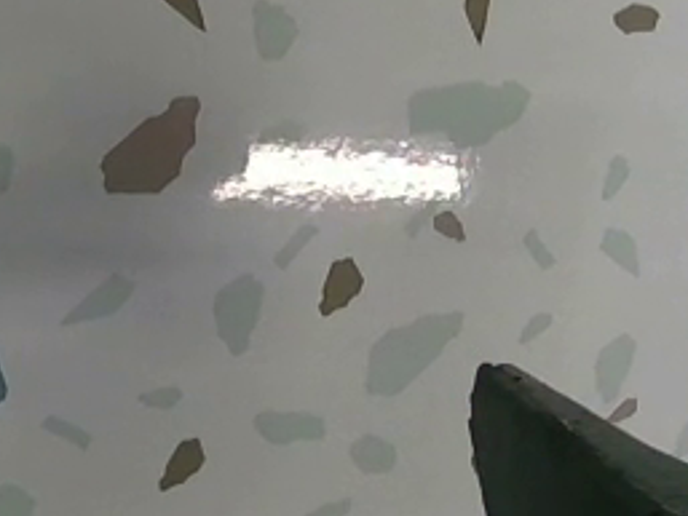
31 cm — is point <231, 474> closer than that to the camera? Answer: Yep.
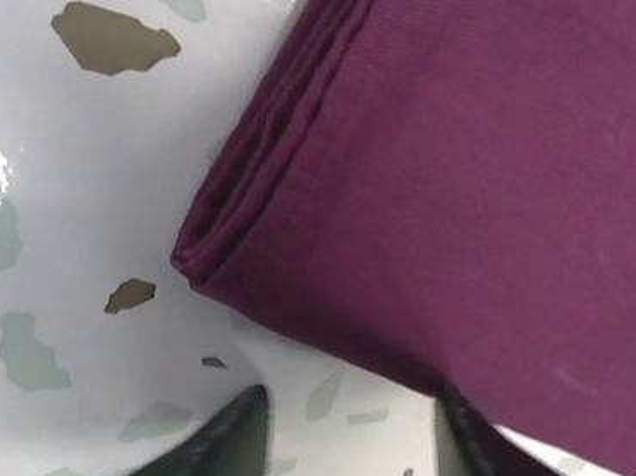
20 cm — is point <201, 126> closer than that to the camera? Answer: Yep.
